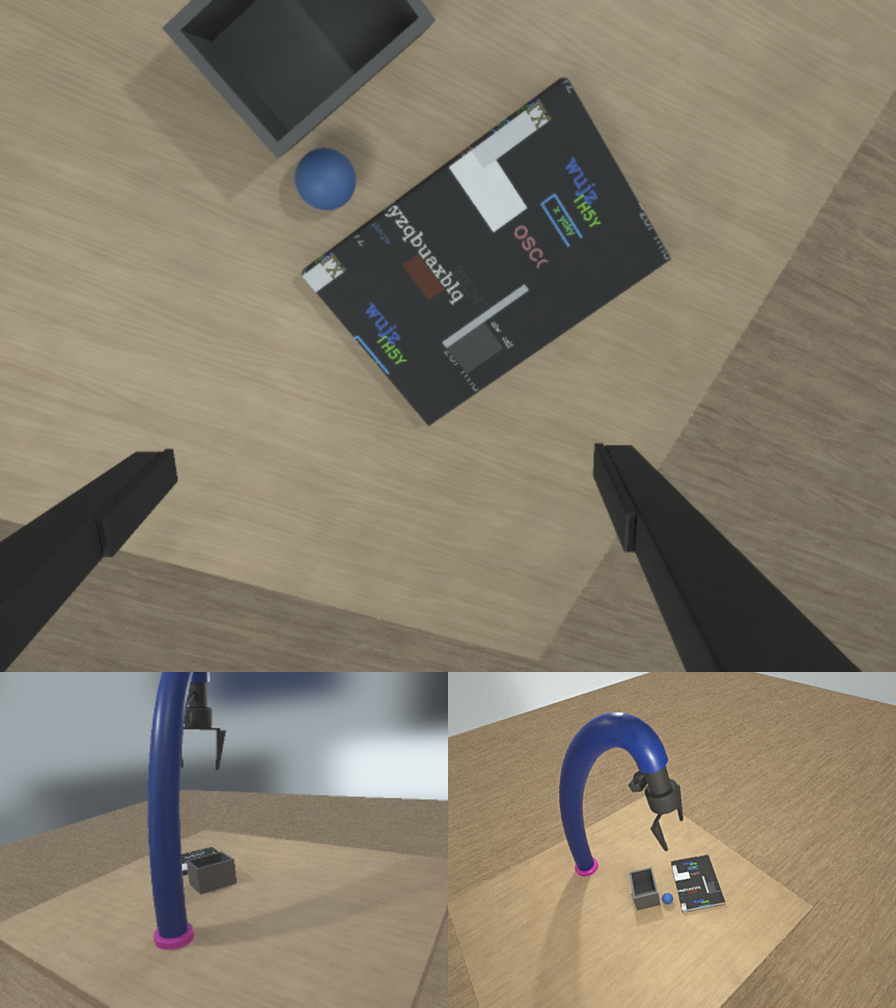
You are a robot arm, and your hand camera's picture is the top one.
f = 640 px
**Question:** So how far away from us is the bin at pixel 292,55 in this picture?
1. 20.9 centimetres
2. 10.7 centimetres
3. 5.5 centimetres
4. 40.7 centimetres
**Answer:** 4. 40.7 centimetres

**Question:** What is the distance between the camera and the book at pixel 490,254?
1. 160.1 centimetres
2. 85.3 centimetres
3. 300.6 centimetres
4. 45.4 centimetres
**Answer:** 4. 45.4 centimetres

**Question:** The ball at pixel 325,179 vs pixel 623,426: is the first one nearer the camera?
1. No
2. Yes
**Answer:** 2. Yes

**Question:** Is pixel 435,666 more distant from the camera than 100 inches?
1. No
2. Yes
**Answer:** 1. No

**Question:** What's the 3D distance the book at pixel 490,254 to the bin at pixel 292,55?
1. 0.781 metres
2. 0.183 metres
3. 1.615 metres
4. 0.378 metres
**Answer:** 2. 0.183 metres

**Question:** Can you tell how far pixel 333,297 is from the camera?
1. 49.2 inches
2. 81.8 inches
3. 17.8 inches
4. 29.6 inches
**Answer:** 3. 17.8 inches

